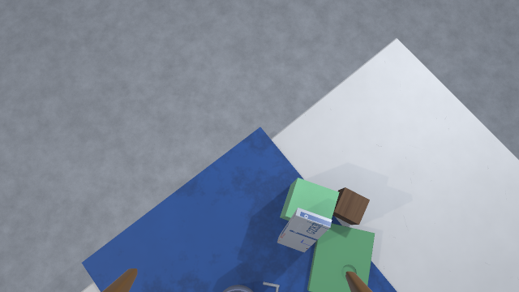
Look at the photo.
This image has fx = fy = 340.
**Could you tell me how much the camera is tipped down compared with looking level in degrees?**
~76°

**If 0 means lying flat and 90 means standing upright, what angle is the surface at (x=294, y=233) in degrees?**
~72°

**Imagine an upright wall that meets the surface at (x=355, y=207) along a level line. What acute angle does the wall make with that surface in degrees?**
~90°

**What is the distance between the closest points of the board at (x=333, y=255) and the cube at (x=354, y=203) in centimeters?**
~0.5 centimeters

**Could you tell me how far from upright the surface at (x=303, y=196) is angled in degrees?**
~90°

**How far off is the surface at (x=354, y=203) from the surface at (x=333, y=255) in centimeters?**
~8.0 centimeters

